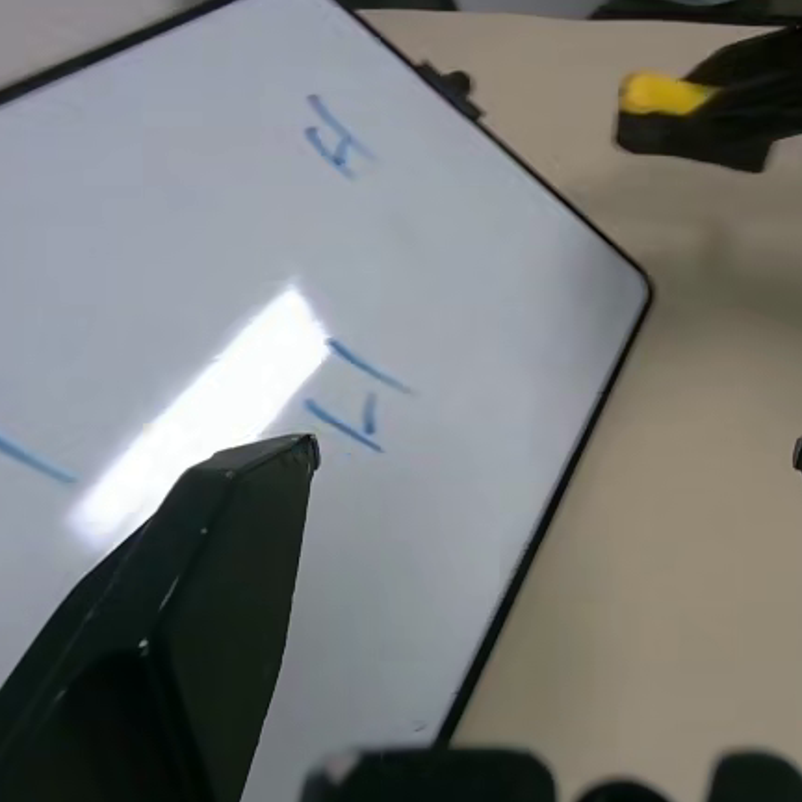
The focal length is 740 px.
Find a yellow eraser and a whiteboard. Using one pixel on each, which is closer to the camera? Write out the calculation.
Yellow eraser: at (650, 91), depth ≈ 29.8 cm
Whiteboard: at (232, 234), depth ≈ 21.5 cm
Comparison: 21.5 < 29.8
Closer to the camera: whiteboard
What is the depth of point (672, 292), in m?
0.337
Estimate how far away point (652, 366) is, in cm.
30.2
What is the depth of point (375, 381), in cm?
21.9
